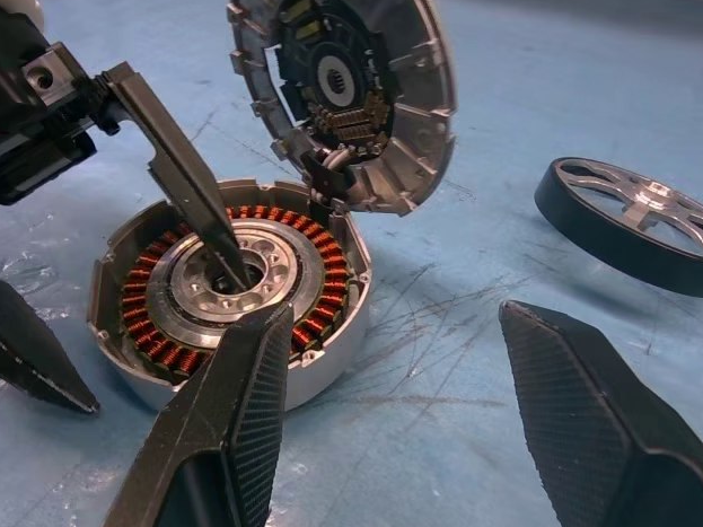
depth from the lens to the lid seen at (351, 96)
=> Around 0.142 meters.
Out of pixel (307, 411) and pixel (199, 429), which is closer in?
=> Pixel (199, 429) is nearer.
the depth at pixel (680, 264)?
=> I'd say 0.156 meters.
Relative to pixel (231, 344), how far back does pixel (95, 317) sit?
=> Just about 0.065 meters.
